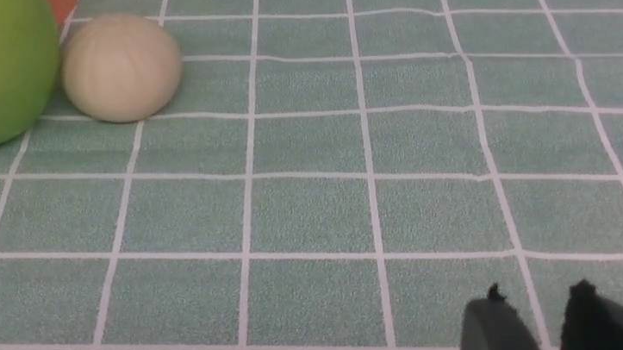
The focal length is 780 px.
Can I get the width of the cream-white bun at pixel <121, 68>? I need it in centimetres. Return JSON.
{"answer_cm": 5.3}
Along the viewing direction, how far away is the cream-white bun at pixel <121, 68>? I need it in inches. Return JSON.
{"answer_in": 13.0}
